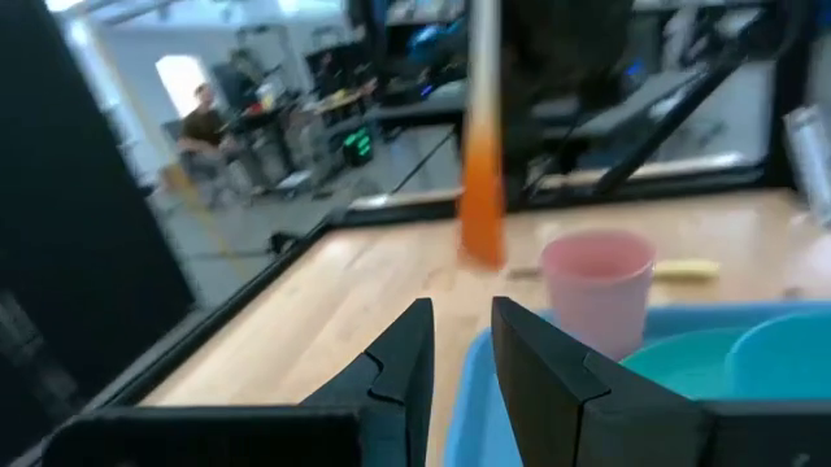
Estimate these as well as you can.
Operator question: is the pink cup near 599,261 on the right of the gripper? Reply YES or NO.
YES.
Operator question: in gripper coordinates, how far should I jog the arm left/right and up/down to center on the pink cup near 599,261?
13.4 centimetres right / 7.7 centimetres down.
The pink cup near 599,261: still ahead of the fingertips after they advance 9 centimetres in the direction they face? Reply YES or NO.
YES.
